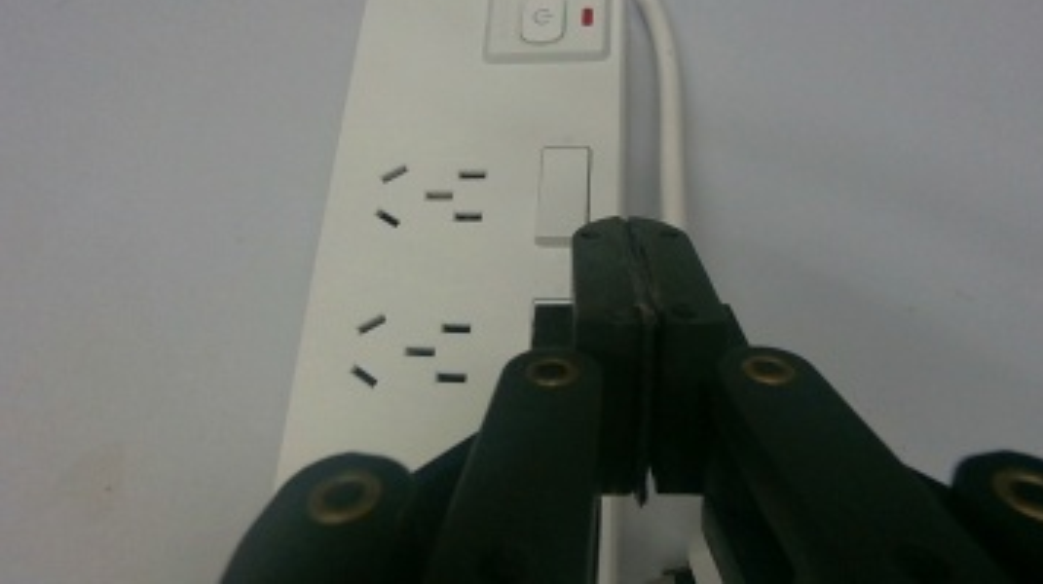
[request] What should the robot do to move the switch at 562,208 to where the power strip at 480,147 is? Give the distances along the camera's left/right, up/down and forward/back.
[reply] Left 24 millimetres, up 18 millimetres, forward 10 millimetres
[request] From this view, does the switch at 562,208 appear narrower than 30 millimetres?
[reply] Yes
